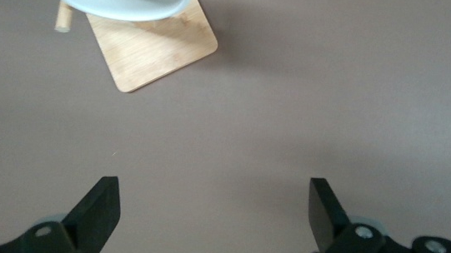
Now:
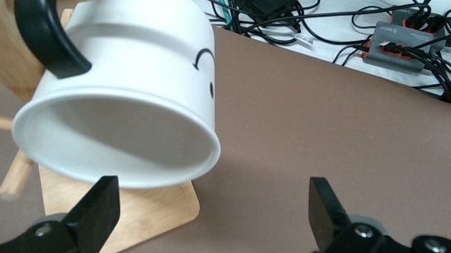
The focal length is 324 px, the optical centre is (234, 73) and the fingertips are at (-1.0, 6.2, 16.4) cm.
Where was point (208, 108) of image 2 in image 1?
out of view
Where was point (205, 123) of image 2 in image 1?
out of view
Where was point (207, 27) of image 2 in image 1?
out of view
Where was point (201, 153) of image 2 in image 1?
out of view
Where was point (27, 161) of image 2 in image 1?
[67, 7]
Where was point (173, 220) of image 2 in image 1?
[198, 53]
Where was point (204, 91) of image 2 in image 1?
out of view
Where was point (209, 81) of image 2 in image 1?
out of view
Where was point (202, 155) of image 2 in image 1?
out of view
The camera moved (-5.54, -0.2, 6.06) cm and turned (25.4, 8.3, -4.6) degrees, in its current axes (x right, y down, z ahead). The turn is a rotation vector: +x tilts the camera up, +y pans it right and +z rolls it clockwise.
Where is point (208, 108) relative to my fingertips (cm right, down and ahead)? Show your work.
Same point in image 1: out of view, so can't triangulate
Depth by eye ≈ 15.4 cm
Right of the camera = (x - centre x) × depth / focal length = (208 - 234) × 15.4 / 324 = -1.2 cm
Down from the camera = (y - centre y) × depth / focal length = (108 - 73) × 15.4 / 324 = 1.7 cm
From the fingertips = (right, down, depth) - fingertips = (-1.2, 1.7, 15.4) - (-1.0, 6.2, 16.4) = (-0.2, -4.5, -1.0) cm
Would closing now pinch that exact spot? no
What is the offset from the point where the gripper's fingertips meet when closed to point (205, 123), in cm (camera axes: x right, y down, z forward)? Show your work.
Same point in image 1: out of view, so can't triangulate
Depth by eye ≈ 14.5 cm
Right of the camera = (x - centre x) × depth / focal length = (205 - 234) × 14.5 / 324 = -1.3 cm
Down from the camera = (y - centre y) × depth / focal length = (123 - 73) × 14.5 / 324 = 2.2 cm
From the fingertips = (right, down, depth) - fingertips = (-1.3, 2.2, 14.5) - (-1.0, 6.2, 16.4) = (-0.3, -4.0, -1.9) cm
Would closing now pinch that exact spot? no
